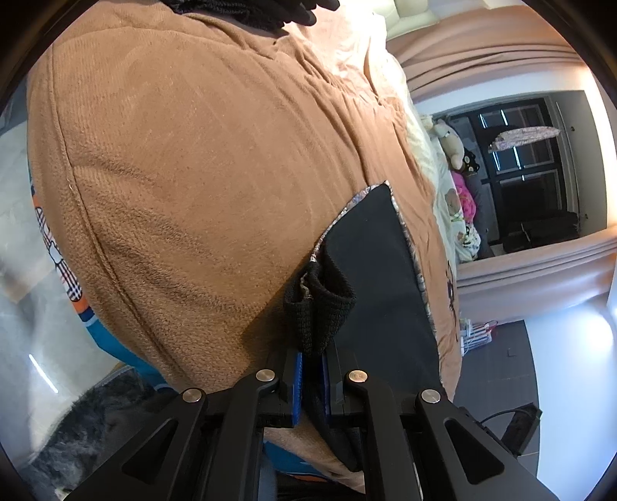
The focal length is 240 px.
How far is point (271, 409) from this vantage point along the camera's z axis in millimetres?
64

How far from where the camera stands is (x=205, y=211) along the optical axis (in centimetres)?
9.6

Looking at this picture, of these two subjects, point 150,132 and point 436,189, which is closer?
point 150,132

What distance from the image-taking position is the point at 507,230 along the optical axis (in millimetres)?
1918

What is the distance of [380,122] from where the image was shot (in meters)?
0.504

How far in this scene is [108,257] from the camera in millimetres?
61

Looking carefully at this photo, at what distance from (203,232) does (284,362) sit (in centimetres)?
6.3

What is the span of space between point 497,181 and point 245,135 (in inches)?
105.62

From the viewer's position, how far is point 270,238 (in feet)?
0.427

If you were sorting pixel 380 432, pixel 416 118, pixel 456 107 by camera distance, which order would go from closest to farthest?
pixel 380 432 → pixel 416 118 → pixel 456 107

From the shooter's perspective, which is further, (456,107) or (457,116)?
(457,116)

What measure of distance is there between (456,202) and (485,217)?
1.010 m

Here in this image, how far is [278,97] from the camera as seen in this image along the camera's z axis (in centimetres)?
16.7

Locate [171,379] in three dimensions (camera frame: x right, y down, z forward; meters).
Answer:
(-0.059, 0.048, 0.080)

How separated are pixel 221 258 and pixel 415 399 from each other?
0.314ft

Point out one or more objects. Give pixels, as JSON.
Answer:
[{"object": "pants", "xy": [378, 263]}]

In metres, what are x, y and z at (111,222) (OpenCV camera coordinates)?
(-0.072, -0.016, 0.062)

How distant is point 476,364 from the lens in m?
1.472
